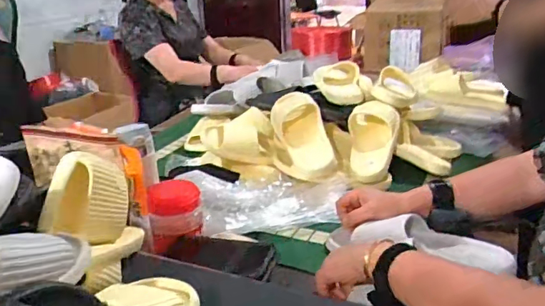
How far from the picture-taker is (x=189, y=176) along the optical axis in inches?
40.09

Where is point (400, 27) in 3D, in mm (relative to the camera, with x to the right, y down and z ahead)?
(553, -544, 2219)

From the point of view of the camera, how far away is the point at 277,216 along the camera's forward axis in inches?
37.82

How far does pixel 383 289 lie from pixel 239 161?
0.628 meters

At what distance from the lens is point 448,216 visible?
871 millimetres

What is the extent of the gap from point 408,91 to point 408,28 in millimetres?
959

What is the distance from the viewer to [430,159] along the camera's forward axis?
44.69 inches

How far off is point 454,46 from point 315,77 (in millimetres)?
889

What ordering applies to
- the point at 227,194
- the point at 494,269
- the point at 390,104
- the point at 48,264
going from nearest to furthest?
1. the point at 48,264
2. the point at 494,269
3. the point at 227,194
4. the point at 390,104

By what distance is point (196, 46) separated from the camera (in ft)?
7.649

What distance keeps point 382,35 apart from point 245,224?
1565 millimetres

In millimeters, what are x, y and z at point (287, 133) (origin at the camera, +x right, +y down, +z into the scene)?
(33, -42, 1097)

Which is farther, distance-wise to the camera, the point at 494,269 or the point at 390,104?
the point at 390,104

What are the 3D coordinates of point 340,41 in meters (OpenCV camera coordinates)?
(0.330, -0.547, 2.500)

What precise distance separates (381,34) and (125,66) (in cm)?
112.1

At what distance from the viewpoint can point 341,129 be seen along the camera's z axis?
4.039 feet

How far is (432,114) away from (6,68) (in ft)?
3.652

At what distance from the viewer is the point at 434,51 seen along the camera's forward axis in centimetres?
220.8

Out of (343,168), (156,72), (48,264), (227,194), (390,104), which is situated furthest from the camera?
(156,72)

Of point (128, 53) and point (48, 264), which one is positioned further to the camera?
point (128, 53)

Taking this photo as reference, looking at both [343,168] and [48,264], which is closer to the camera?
[48,264]

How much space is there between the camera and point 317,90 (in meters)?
1.415

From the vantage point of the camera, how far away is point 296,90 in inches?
51.97
